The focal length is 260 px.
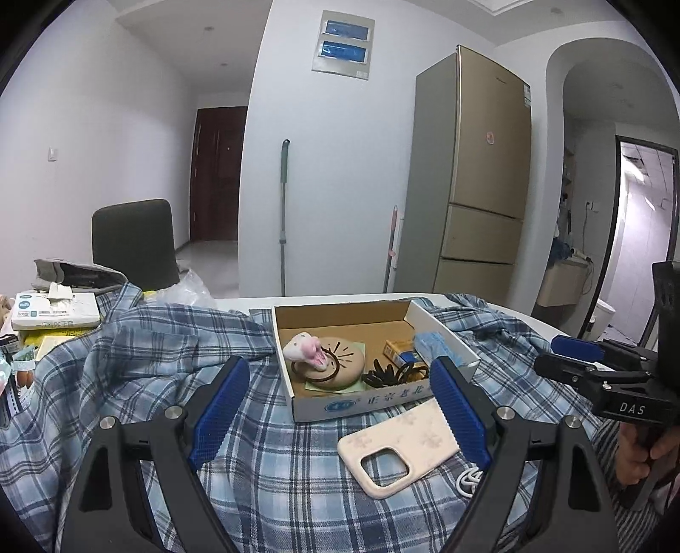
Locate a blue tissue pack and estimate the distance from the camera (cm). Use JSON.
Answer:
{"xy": [437, 345], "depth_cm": 30.5}

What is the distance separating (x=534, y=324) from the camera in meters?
0.504

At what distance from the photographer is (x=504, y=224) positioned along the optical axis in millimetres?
1102

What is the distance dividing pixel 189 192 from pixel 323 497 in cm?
427.0

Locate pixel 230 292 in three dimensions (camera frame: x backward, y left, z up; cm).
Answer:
(-226.4, 100.9, -5.1)

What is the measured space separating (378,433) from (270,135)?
140.8cm

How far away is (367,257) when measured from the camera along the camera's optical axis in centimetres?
155.1

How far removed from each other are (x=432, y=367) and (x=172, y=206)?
3.674 meters

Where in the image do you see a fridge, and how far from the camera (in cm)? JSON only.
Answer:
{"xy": [471, 192], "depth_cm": 100.6}

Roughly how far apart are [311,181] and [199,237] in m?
3.112

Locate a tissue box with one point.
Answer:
[55, 311]

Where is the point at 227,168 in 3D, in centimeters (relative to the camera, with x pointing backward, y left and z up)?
(-334.5, 167.4, 177.0)

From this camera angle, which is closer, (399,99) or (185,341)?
(185,341)

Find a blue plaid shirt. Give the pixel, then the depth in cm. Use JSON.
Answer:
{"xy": [140, 353], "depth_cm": 22.6}

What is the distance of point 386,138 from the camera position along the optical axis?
1.304 m

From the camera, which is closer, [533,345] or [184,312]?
[184,312]

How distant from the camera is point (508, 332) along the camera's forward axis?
38.3cm

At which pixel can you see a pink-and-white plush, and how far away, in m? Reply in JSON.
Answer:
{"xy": [303, 347], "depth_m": 0.276}

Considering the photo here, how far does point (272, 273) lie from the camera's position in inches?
57.72

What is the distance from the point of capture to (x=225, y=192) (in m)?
3.477

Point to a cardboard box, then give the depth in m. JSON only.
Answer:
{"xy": [348, 402], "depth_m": 0.237}

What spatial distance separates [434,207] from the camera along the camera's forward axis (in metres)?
1.155

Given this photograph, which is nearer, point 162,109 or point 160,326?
point 160,326
